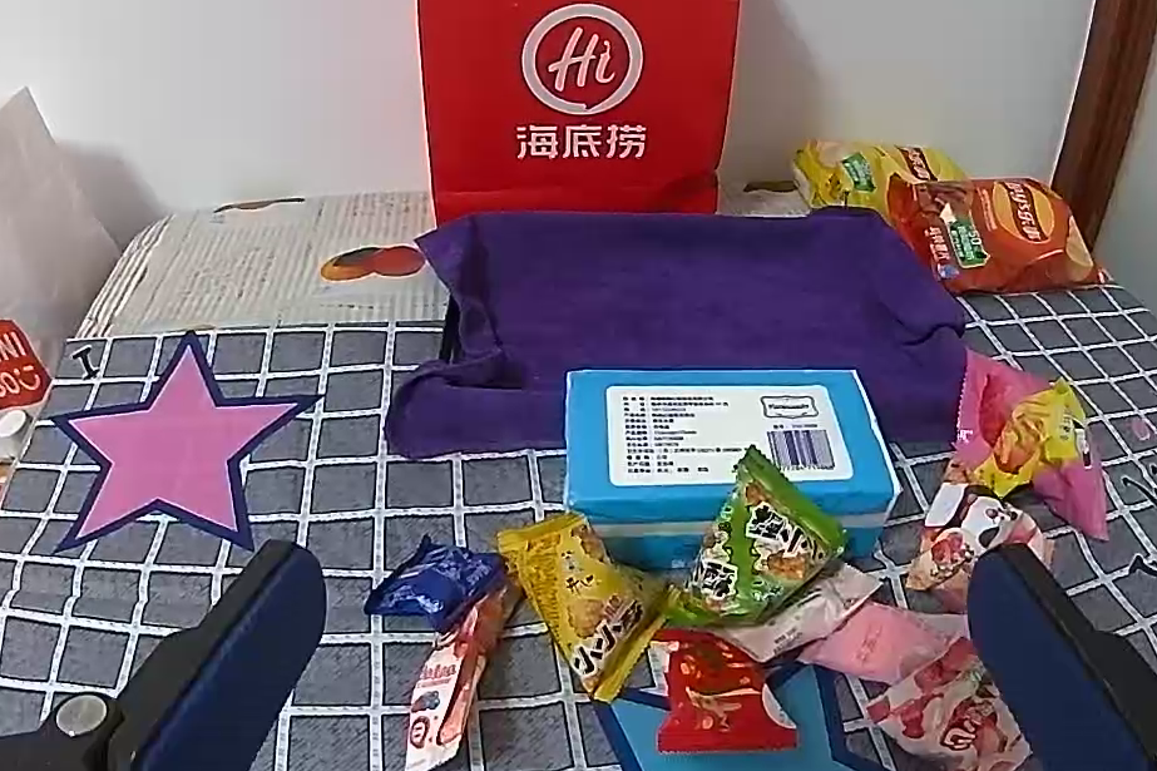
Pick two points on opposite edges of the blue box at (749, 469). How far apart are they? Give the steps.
True size ≈ 15.4 cm
Opposite edges: (567, 469), (893, 470)
Size in pixels = sqrt((893 - 567)^2 + (470 - 469)^2) = 326 px
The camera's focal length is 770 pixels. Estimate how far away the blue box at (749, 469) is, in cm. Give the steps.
Distance = focal length * true size / size in pixels = 770 * 15.4 / 326 = 36.4 cm
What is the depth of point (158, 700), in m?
0.065
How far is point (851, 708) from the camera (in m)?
0.302
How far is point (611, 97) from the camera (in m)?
0.534
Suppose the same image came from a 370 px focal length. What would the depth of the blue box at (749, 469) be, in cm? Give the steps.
Distance = focal length * true size / size in pixels = 370 * 15.4 / 326 = 17.5 cm
